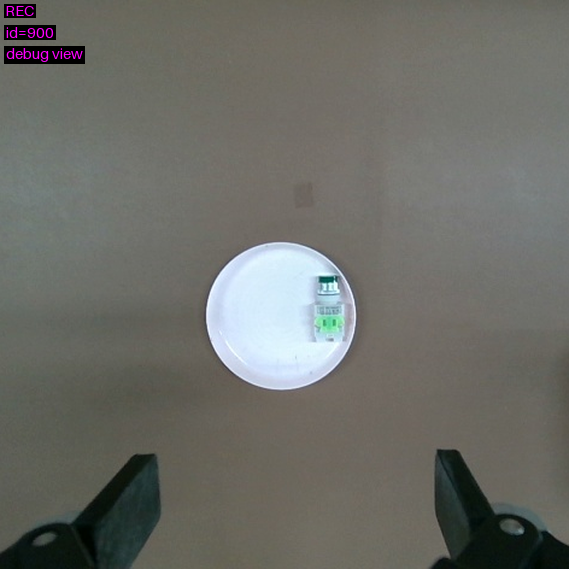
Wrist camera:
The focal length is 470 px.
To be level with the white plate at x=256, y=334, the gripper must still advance 42.8cm.
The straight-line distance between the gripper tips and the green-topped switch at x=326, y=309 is 40.5cm.
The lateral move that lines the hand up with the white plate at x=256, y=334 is 8.3cm to the left.
